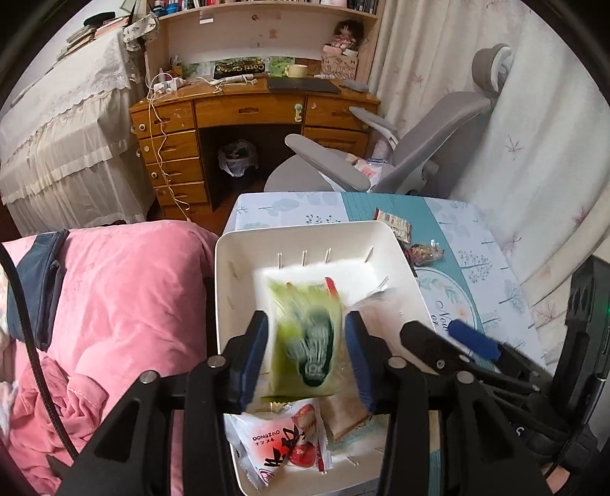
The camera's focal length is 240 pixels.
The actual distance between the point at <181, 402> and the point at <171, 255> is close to 529 millimeters.
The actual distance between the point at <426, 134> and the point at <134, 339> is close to 817 millimeters.
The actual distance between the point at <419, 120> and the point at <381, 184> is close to 496 millimeters.
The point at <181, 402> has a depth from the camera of 62 millimeters.
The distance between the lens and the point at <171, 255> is 509 millimeters.
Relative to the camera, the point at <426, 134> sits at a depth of 454 millimeters.
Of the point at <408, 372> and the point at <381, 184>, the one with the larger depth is the point at <381, 184>.
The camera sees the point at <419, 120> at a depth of 759 millimeters.
